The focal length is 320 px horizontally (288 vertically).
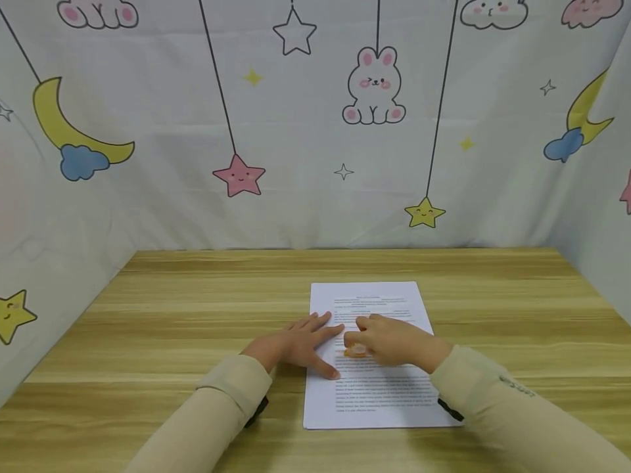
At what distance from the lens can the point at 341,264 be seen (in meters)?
0.715

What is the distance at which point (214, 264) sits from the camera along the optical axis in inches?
29.09

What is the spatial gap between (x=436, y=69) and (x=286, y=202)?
0.400 metres

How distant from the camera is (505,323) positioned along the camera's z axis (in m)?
0.548

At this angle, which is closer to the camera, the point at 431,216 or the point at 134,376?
the point at 134,376

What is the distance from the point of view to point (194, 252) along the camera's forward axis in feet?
2.576

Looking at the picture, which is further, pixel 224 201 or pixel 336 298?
pixel 224 201

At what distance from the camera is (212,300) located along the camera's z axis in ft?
2.121

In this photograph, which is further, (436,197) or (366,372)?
(436,197)

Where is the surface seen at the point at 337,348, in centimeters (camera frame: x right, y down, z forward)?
(3.6, 20.6, 53.1)

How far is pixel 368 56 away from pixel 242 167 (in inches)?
12.90

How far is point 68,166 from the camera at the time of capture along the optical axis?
2.028ft

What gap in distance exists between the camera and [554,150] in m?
0.597

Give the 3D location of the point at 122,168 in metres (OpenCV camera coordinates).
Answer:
(-0.389, -0.152, 0.675)

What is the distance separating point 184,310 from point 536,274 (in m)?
0.727

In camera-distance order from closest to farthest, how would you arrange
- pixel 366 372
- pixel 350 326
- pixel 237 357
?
1. pixel 237 357
2. pixel 366 372
3. pixel 350 326

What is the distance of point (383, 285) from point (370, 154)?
0.296 m

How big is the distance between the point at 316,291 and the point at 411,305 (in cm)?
18.8

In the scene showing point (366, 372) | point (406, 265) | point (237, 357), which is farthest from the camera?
point (406, 265)

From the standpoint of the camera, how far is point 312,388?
1.563 feet

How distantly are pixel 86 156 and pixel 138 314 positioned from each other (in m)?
0.353

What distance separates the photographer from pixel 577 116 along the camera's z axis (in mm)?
562

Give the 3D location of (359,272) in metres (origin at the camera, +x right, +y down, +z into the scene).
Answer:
(0.094, 0.086, 0.686)
